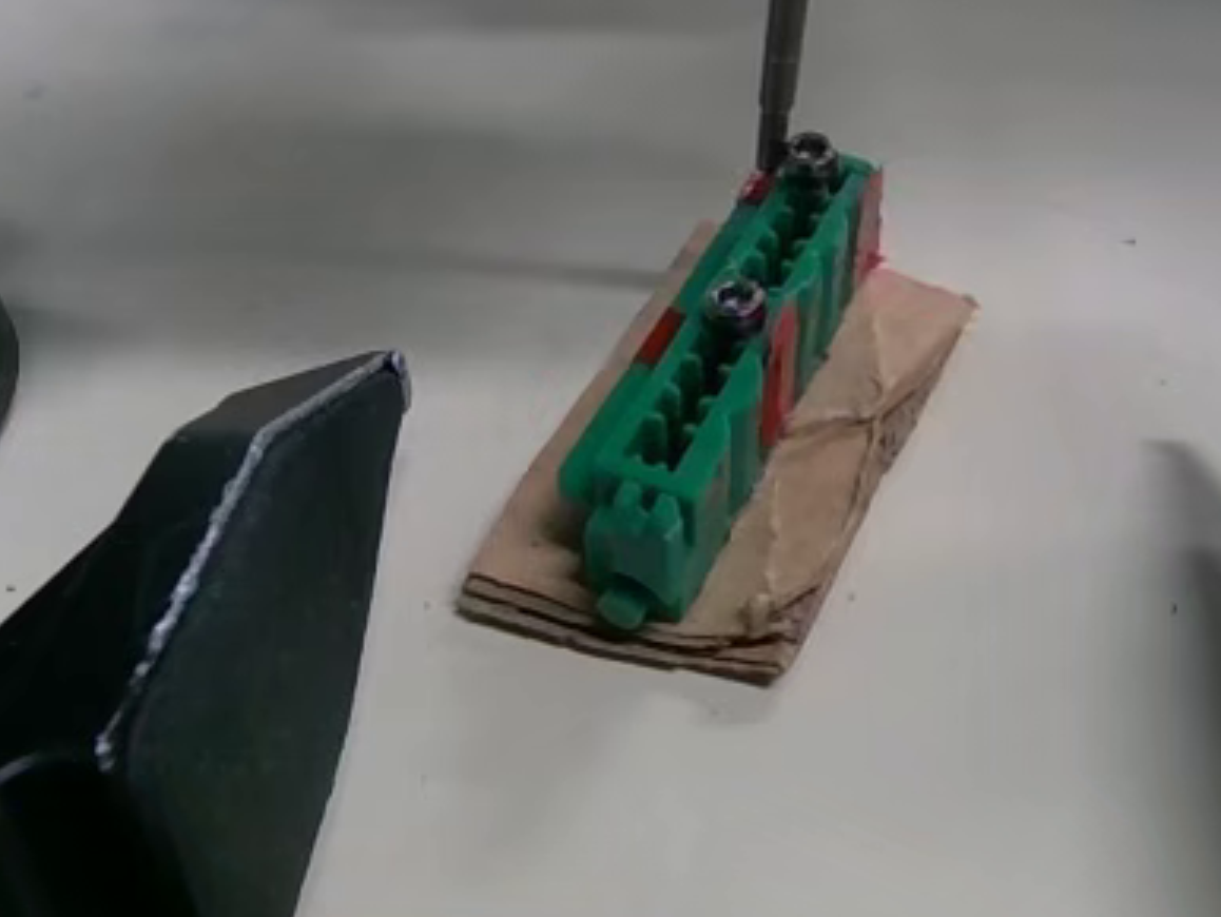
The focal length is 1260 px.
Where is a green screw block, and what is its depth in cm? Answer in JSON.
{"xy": [662, 469], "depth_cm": 9.2}
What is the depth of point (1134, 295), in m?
0.133
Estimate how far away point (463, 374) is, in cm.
12.4
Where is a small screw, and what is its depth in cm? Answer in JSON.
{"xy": [735, 305], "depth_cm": 9.9}
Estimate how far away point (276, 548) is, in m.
0.074
